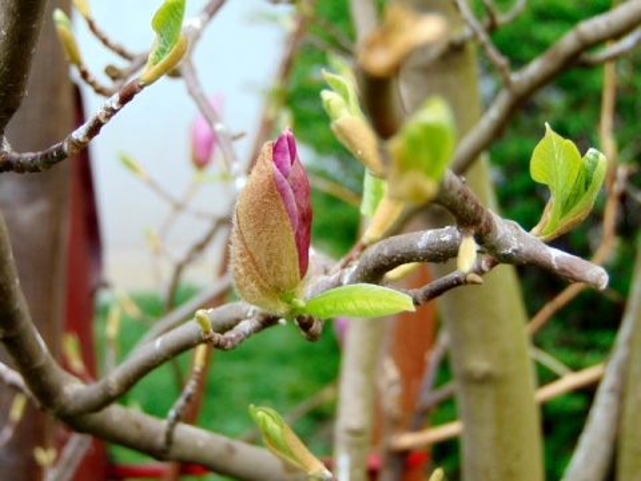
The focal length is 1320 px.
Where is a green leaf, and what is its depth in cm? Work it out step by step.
Position in the image: (565, 182)
Edge pixels: (564, 233), (566, 139)
Apparent size = sqrt((566 - 564)^2 + (233 - 139)^2) = 94 px
Actual size: about 2.6 cm
Depth = focal length * actual size / apparent size = 1320 * 2.6 / 94 = 36.5 cm
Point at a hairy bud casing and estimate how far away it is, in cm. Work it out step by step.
Position in the image: (273, 229)
Edge pixels: (266, 310), (286, 130)
Apparent size = sqrt((286 - 266)^2 + (310 - 130)^2) = 181 px
Actual size: about 5.4 cm
Depth = focal length * actual size / apparent size = 1320 * 5.4 / 181 = 39.4 cm
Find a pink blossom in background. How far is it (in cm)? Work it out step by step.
Position in the image: (204, 135)
Edge pixels: (196, 167), (215, 94)
Apparent size = sqrt((215 - 196)^2 + (167 - 94)^2) = 75 px
Actual size: about 5.4 cm
Depth = focal length * actual size / apparent size = 1320 * 5.4 / 75 = 95.0 cm
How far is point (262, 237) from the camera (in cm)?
38.7
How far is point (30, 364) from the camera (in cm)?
45.5
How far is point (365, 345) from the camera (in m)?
0.854
